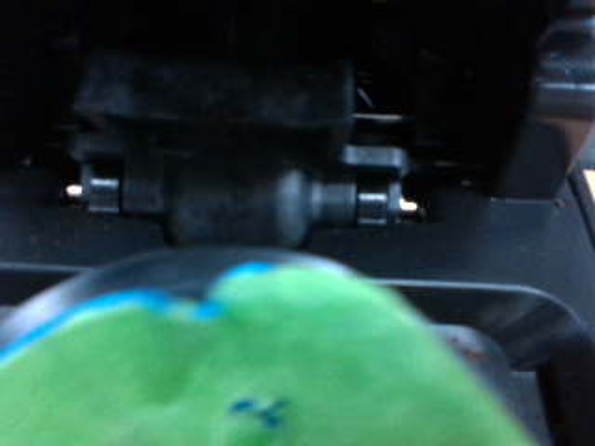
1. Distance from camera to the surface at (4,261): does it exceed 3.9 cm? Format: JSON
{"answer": true}
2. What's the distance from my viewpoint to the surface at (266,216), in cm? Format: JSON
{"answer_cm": 8.7}
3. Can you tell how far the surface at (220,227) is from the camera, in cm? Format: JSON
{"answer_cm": 8.6}
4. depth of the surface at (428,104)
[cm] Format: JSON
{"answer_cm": 10.5}
